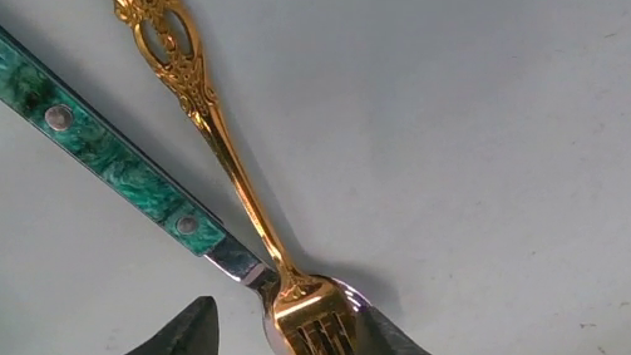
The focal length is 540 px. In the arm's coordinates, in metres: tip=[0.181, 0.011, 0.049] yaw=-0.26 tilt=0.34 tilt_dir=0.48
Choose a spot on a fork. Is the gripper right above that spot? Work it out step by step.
Fork: pixel (310, 311)
Going straight down, the gripper lands at: (254, 239)
Offset right in the image ≈ 0.020 m
Offset up in the image ≈ -0.035 m
Image right, in the arm's axes = (cos(yaw), sin(yaw)) = (cos(-0.26), sin(-0.26)) = (0.966, -0.257)
Image up, in the arm's axes = (-sin(yaw), cos(yaw)) = (0.257, 0.966)
Move = offset right × image right + offset up × image up = 0.020 × (0.966, -0.257) + (-0.035) × (0.257, 0.966) = (0.010, -0.039) m
Target = tip + move = (0.181, 0.011) + (0.010, -0.039) = (0.191, -0.028) m
Distance to move = √(0.010² + (-0.039)²) = 0.040 m
Lined up (within 0.02 m)? 0.040 ≥ 0.02, so no
